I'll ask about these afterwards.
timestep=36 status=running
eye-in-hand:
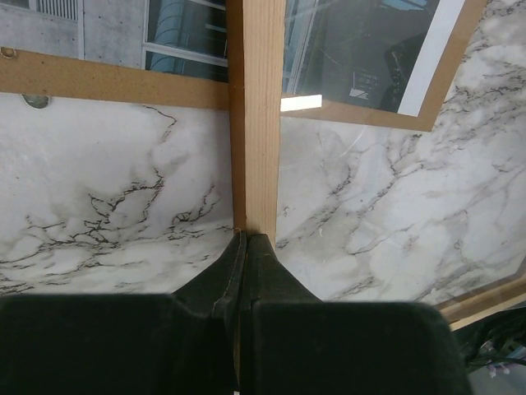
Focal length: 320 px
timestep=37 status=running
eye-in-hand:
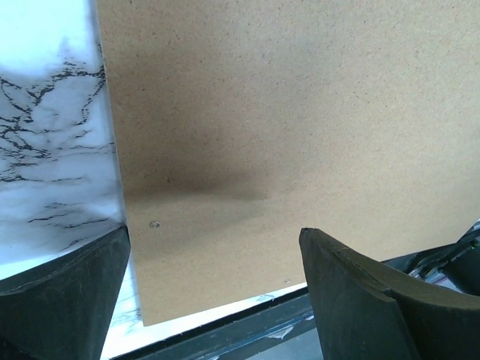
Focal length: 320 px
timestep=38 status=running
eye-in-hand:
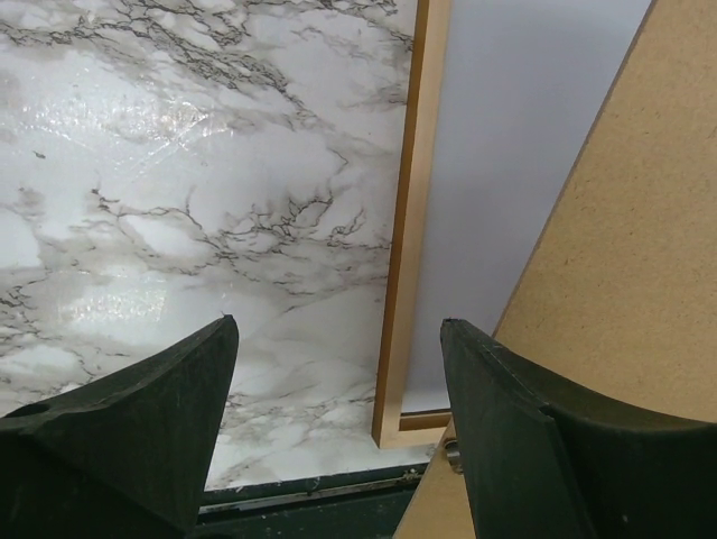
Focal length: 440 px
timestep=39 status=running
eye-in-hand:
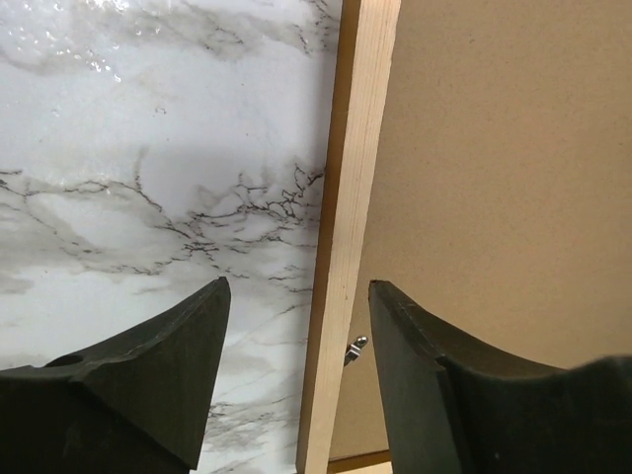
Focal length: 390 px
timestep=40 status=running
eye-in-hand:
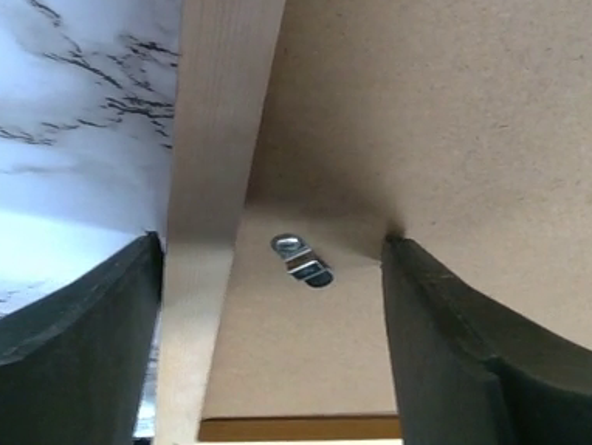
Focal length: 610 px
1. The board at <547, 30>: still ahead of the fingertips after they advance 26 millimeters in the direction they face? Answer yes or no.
No.
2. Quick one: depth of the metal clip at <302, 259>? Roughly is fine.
Approximately 158 millimeters.
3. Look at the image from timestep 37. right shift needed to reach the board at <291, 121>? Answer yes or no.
Yes.
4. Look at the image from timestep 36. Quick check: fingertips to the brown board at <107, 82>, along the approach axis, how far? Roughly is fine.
Around 23 millimeters forward.
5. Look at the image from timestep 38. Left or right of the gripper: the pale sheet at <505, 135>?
Right, I think.
